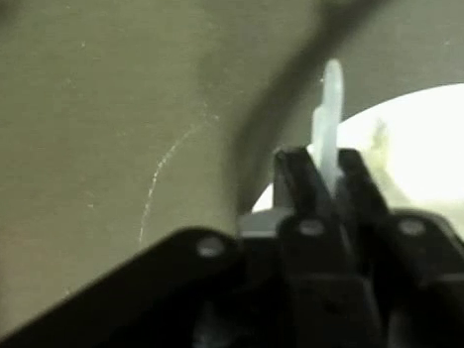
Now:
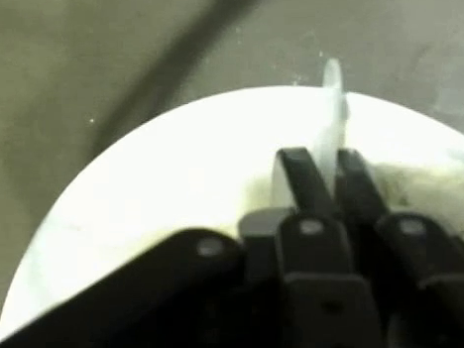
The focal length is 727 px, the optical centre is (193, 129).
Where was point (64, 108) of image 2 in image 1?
[297, 65]
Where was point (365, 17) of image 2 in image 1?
out of view
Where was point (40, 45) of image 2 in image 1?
[283, 3]
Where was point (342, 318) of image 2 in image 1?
on the gripper
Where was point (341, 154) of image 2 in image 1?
moved
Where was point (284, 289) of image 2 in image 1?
on the gripper
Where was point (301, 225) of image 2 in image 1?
on the gripper
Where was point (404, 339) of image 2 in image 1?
on the gripper
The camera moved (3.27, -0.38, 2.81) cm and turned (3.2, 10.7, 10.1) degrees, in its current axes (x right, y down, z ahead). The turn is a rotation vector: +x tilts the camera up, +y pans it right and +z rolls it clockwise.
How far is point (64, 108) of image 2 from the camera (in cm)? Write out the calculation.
Match in image 1: (297, 65)
Lens distortion: small
Without the rotation = (297, 65) rotated by (-3.2, -10.7, -10.1) degrees = (152, 101)
Parallax in x = 152 - 64 = 88 px
Pixels from centre = 152 - 193 = -41 px
Depth = (focal length · move right - pixels from centre · move ahead) / parallax = (727 · 3.27 - (-41) · 2.81) / 88 = (2377.29 - (-115.21)) / 88 = 2492.5 / 88 = 28.3 cm
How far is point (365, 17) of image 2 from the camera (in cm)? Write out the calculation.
Match in image 1: out of view, so can't triangulate
Depth ≈ 24.3 cm
